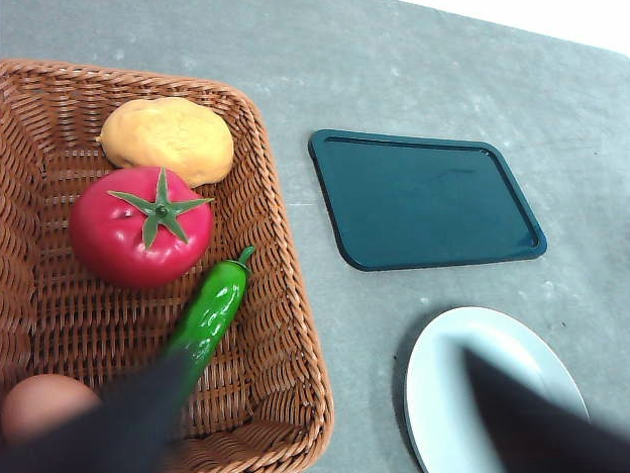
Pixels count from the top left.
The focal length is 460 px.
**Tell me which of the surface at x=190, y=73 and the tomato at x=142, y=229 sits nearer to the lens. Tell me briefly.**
The tomato at x=142, y=229.

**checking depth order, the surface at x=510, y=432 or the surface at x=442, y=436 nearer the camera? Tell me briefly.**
Should be the surface at x=510, y=432.

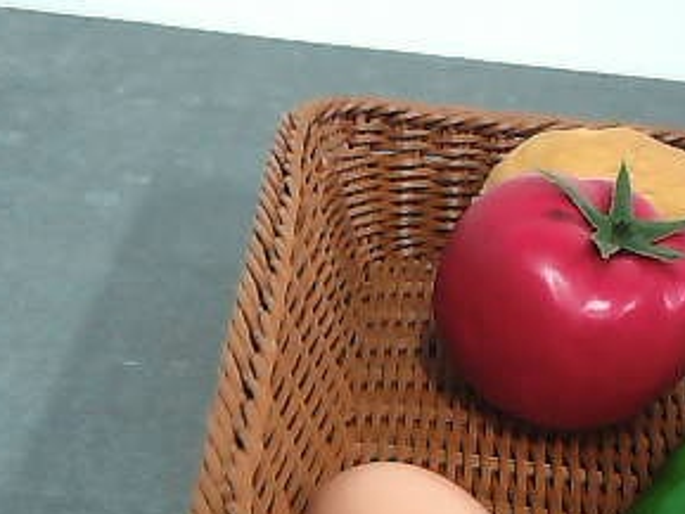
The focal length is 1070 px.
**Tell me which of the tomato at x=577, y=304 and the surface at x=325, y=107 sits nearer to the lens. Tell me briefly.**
The tomato at x=577, y=304.

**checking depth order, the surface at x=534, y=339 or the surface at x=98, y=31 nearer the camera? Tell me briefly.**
Should be the surface at x=534, y=339.

